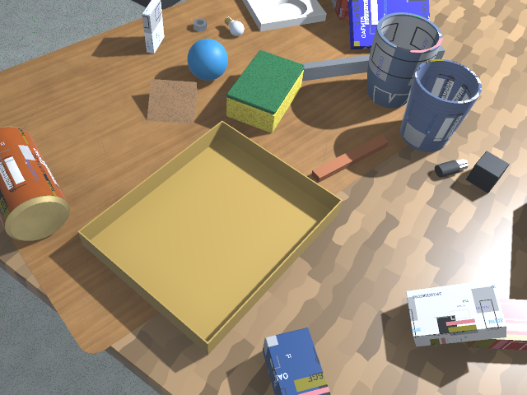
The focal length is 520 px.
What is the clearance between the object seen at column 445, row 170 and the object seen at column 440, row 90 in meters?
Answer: 0.025
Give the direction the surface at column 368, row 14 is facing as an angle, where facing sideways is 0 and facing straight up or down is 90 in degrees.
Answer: 52
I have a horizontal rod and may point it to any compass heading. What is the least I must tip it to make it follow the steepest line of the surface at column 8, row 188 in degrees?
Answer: 22
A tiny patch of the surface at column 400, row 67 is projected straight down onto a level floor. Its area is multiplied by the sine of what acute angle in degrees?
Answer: 1
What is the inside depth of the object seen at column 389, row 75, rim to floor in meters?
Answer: 0.101
